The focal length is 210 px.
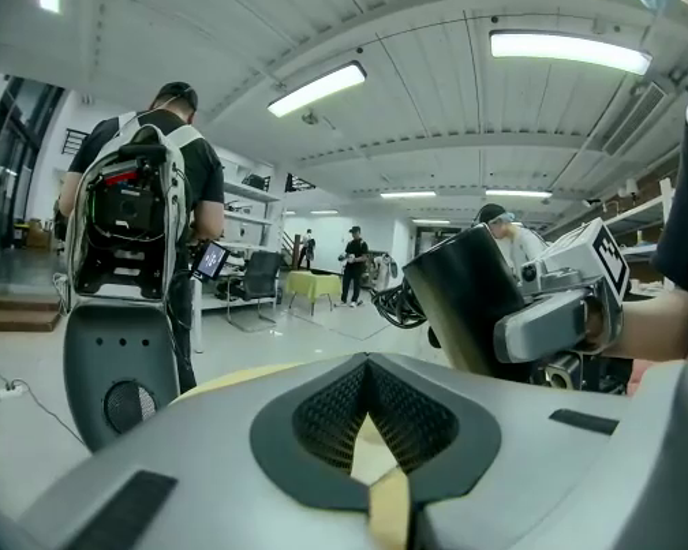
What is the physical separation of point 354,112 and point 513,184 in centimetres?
365.6

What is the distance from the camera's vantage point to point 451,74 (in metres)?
1.331

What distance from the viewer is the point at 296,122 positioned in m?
2.636

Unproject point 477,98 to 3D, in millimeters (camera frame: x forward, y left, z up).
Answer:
(1540, -1453, 1962)

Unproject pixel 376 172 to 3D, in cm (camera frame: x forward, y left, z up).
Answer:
(417.2, -68.3, 226.3)

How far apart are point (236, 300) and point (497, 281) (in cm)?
337.8

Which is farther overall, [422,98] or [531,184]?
[531,184]

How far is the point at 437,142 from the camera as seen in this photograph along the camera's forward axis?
98.44 inches

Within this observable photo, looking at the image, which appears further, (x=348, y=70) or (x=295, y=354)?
(x=295, y=354)

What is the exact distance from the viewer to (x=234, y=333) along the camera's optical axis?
7.695 feet

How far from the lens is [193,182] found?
0.538 metres

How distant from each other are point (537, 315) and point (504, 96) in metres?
2.798

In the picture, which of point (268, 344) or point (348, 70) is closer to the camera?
point (348, 70)

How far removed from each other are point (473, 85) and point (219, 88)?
118.53 inches

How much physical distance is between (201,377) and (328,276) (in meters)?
2.492

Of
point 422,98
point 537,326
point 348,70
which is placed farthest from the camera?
point 422,98

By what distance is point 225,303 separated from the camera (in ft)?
9.242

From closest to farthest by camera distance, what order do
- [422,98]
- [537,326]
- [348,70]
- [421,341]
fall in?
[537,326]
[348,70]
[422,98]
[421,341]

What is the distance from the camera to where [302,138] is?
3146 mm

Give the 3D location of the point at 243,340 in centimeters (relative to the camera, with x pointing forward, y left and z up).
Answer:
(221.4, 113.5, -74.7)

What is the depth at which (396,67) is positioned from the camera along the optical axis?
1.422 meters

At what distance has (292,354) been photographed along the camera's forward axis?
212.9 cm

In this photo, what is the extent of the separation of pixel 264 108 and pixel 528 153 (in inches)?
159.88
